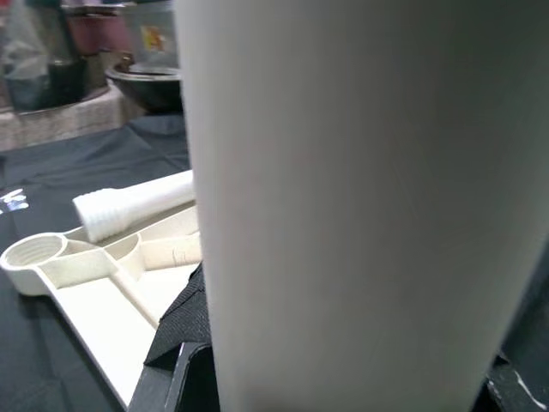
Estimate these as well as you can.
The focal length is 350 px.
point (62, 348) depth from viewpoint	29.0 cm
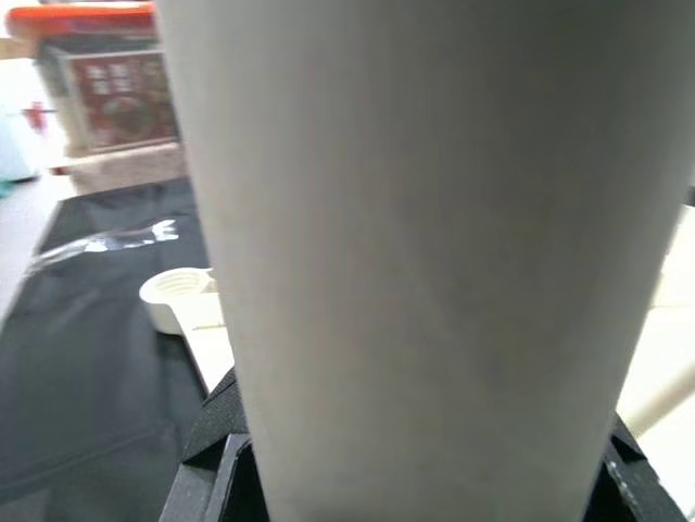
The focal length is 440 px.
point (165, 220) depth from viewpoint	55.1 cm
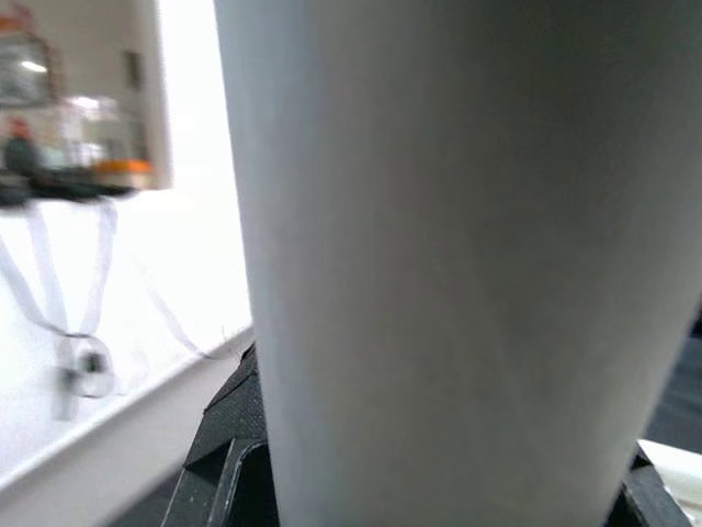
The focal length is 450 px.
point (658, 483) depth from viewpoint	6.7 cm
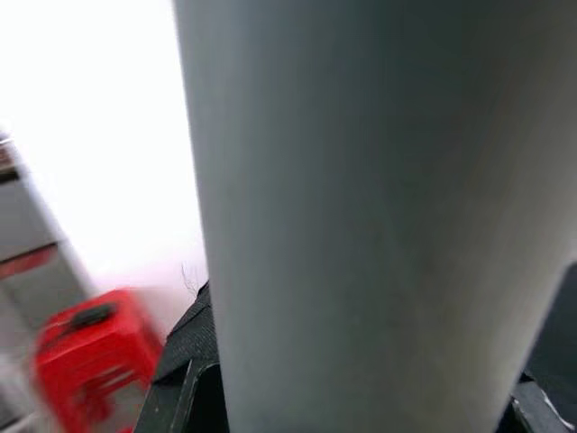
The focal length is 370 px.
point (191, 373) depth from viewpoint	6.7 cm
